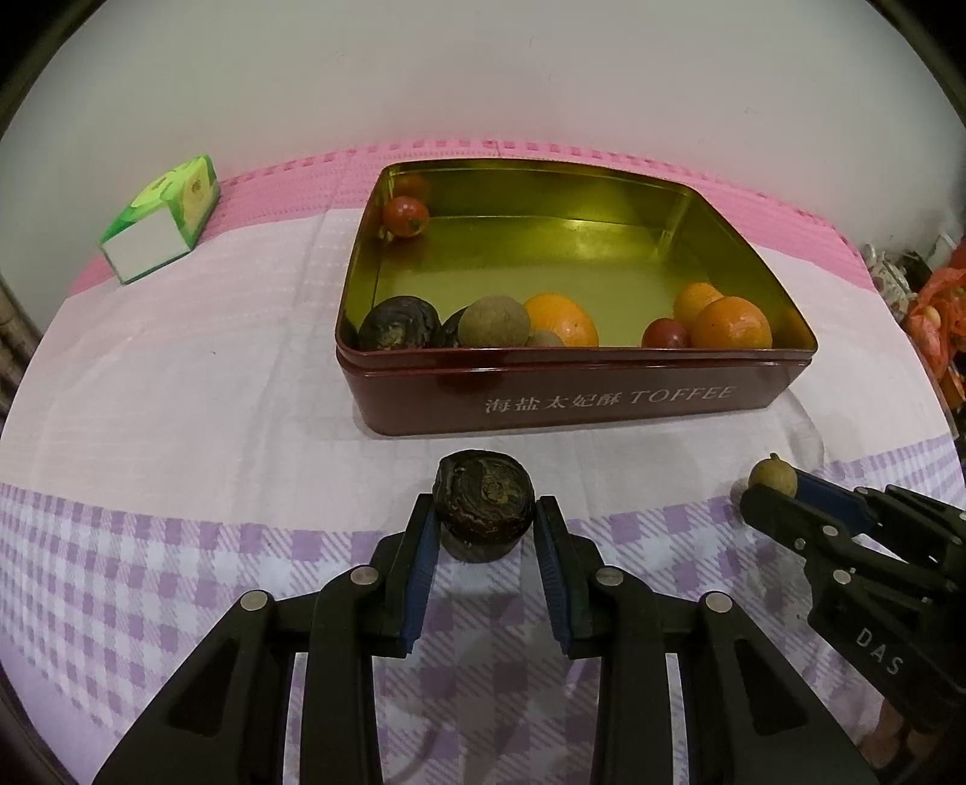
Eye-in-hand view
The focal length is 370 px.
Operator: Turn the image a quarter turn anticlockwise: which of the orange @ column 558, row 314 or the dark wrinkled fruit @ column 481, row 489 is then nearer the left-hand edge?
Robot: the orange
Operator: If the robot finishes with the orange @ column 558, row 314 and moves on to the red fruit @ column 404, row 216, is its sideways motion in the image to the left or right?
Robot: left
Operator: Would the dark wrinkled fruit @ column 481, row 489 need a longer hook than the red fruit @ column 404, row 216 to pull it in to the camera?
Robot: no
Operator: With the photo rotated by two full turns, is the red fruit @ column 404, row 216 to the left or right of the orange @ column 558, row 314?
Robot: left
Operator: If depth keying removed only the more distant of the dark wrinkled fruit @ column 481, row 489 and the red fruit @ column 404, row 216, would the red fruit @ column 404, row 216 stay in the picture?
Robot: no
